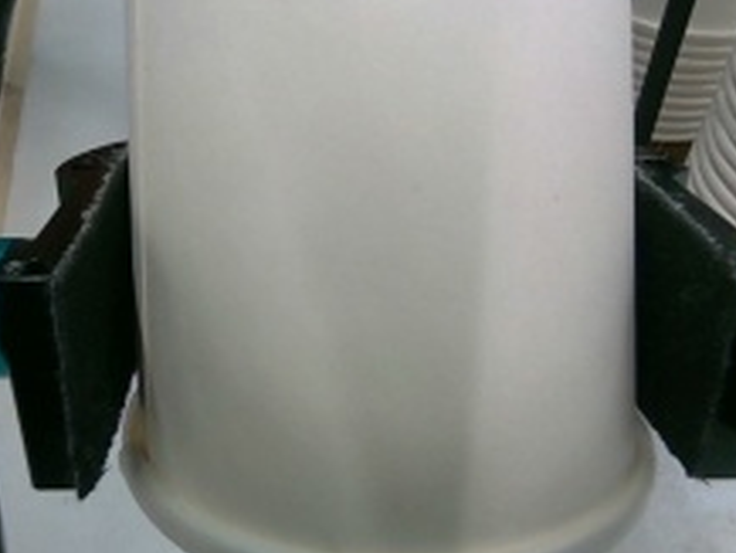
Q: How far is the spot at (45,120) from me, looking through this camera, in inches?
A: 11.2 inches
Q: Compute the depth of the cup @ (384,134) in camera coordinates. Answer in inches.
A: 2.9 inches
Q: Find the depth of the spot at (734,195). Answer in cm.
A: 18.6 centimetres
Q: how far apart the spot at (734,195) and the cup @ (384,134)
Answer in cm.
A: 14.1 centimetres
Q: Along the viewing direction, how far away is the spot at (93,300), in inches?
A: 3.3 inches
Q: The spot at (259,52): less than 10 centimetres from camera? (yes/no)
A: yes
